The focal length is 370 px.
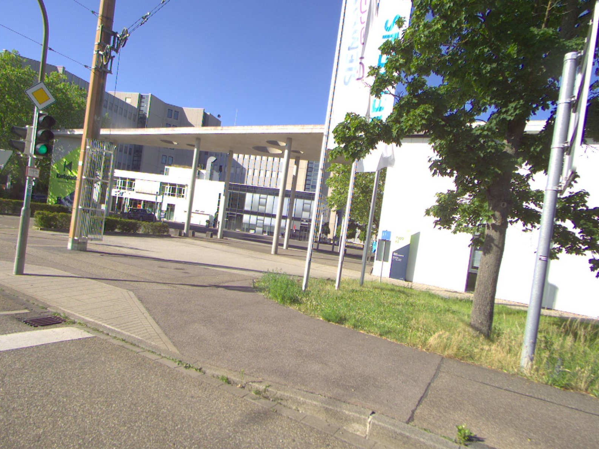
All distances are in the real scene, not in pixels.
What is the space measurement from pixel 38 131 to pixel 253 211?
108 feet

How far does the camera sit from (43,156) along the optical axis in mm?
7168

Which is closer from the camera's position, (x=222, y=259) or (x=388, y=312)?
(x=388, y=312)

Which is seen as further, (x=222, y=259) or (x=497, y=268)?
(x=222, y=259)

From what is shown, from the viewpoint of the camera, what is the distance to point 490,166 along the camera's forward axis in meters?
7.70

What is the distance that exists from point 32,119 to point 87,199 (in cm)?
3496

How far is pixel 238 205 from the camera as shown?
72.5 meters

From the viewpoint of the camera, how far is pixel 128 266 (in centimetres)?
986

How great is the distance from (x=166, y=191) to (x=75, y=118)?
99.3 ft

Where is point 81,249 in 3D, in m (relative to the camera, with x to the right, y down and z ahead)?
(-7.04, 0.77, 11.54)

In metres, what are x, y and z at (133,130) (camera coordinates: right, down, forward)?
(-14.47, -7.83, 31.53)

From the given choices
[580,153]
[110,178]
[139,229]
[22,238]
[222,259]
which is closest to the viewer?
[580,153]

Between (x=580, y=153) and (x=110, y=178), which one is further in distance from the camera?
(x=110, y=178)

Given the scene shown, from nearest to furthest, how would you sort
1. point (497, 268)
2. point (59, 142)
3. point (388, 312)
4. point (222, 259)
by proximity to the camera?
point (497, 268) < point (388, 312) < point (222, 259) < point (59, 142)

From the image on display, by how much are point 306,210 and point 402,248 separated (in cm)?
4161

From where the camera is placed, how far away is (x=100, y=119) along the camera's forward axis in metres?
11.7

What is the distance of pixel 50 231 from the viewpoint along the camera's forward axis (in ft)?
59.8

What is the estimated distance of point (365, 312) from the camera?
8.65 metres

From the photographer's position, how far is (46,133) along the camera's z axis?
23.4 feet

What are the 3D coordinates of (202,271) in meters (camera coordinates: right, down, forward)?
(-2.84, 1.34, 10.60)

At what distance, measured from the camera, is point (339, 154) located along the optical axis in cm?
794

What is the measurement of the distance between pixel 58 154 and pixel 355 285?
3785 cm

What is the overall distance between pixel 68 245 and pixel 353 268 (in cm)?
1581
